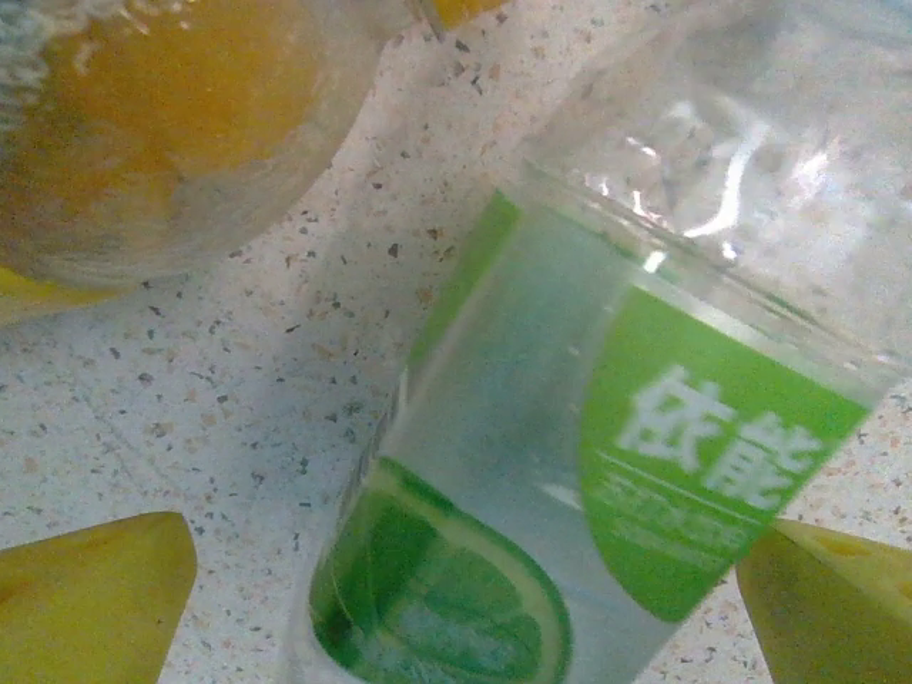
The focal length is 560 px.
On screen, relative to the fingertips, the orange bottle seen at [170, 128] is higher.
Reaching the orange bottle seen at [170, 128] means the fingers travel 3.7 cm left, 6.5 cm up and 0.6 cm forward.
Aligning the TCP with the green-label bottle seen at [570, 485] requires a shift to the right.
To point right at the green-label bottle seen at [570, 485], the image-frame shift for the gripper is up.
